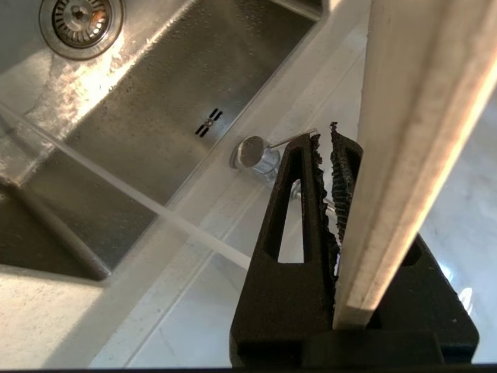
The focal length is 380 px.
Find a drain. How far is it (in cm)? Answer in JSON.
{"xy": [81, 6], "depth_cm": 46.3}
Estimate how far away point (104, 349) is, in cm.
52.3
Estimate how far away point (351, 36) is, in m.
0.668
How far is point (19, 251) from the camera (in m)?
0.388
